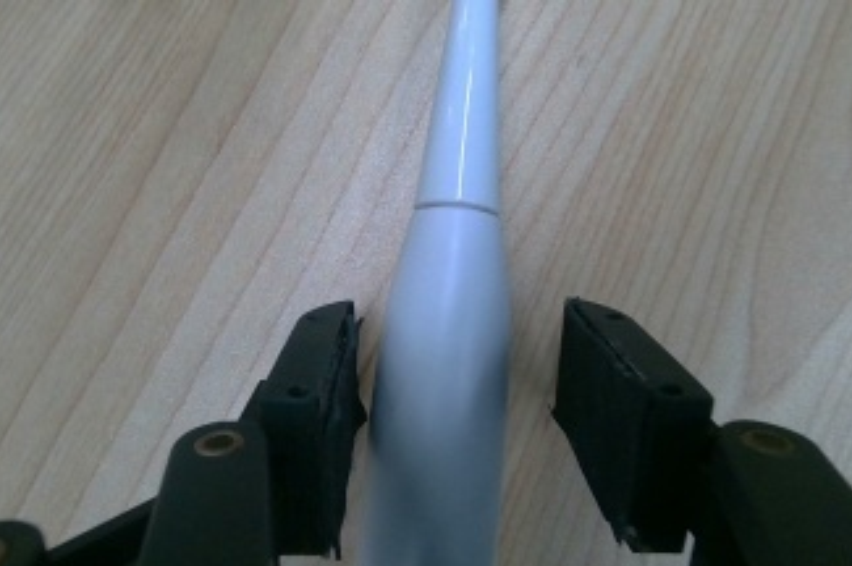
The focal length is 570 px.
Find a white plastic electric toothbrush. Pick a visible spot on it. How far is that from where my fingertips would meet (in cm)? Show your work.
Where the fingertips would meet: pixel (453, 347), depth ≈ 11.2 cm
White plastic electric toothbrush: pixel (436, 412), depth ≈ 8.5 cm
Ahead = object depth - fingertip depth = 8.5 - 11.2 = -2.7 cm
Right of the fingertips ≈ -0.5 cm
Down from the fingertips ≈ 0.8 cm
Total distance = √(ahead² + right² + down²) = √((-2.7)² + (-0.5)² + 0.8²) = 2.9 cm
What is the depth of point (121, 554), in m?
0.06
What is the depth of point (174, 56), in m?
0.12
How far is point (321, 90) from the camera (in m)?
0.12
